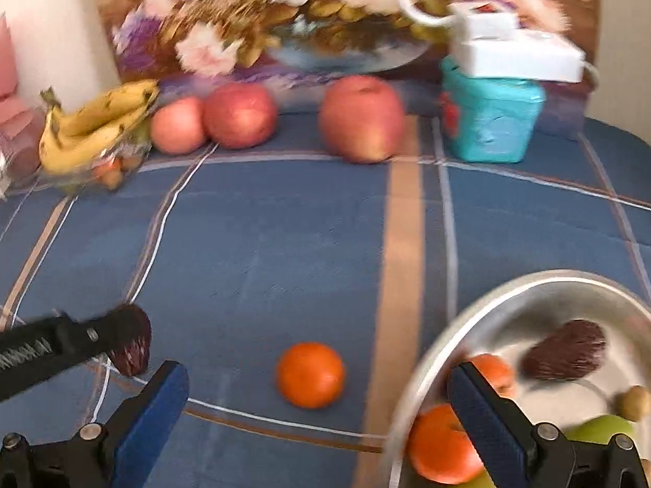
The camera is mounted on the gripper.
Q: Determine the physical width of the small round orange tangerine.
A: 36 mm
